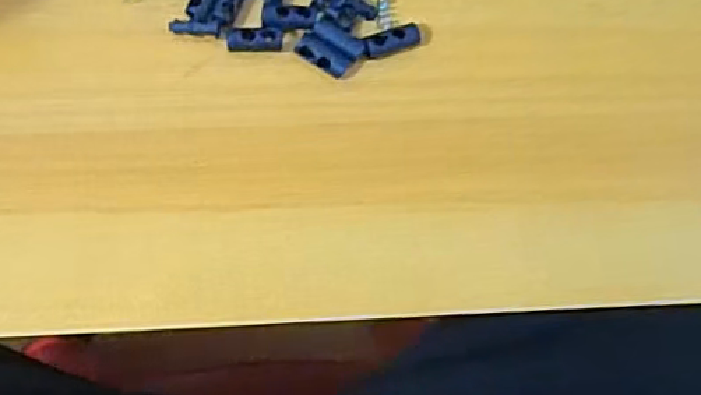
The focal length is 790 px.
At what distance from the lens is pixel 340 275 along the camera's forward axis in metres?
0.256

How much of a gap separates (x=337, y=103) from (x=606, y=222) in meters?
0.099

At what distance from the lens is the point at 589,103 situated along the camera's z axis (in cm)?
28.8

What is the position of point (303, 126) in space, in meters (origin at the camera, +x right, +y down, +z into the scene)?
(-0.015, -0.023, 0.258)

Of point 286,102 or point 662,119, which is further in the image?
point 662,119

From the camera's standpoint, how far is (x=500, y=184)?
10.84 inches

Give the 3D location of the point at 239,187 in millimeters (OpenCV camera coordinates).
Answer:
(-36, -3, 252)

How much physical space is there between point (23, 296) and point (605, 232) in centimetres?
19.1

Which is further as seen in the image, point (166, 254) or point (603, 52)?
point (603, 52)

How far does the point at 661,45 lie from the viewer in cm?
29.4

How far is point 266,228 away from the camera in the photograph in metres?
0.253

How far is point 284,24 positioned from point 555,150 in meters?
0.102

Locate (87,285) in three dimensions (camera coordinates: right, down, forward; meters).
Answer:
(-0.082, 0.028, 0.239)

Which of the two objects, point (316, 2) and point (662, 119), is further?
point (662, 119)

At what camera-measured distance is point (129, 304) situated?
24.1 centimetres

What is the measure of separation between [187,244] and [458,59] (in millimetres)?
111

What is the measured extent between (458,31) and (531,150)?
4.7cm

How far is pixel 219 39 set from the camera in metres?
0.256

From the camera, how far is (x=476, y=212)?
0.272 meters

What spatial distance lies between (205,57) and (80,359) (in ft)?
0.507

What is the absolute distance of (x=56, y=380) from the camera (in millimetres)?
329
